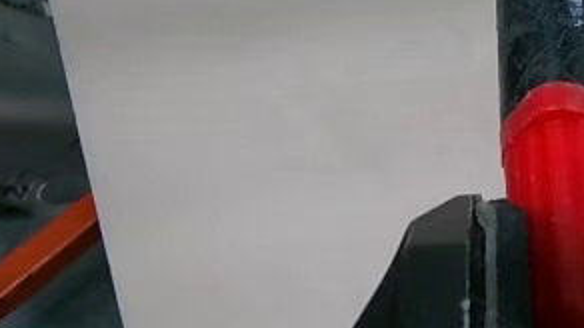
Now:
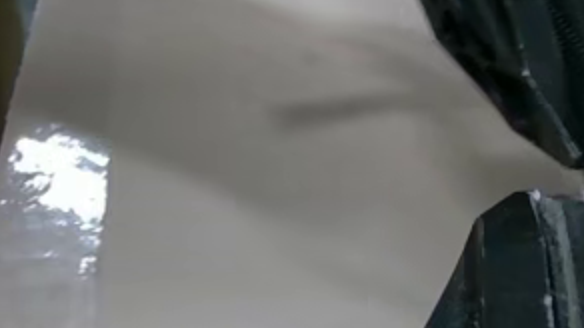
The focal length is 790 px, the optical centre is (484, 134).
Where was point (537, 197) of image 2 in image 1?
on the gripper
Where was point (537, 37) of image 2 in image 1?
out of view
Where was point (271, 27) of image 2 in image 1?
out of view
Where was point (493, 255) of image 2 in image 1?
on the gripper
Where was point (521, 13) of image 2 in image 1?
out of view
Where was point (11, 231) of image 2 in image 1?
out of view
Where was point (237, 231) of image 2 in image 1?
out of view
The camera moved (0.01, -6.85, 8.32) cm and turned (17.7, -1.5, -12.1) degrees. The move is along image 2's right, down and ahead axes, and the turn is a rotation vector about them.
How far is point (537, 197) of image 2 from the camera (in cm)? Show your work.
In image 1: it moves with the camera, so can't triangulate
Estimated depth ≈ 8.1 cm
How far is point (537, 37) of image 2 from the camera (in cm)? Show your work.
In image 1: out of view, so can't triangulate
Estimated depth ≈ 14.3 cm
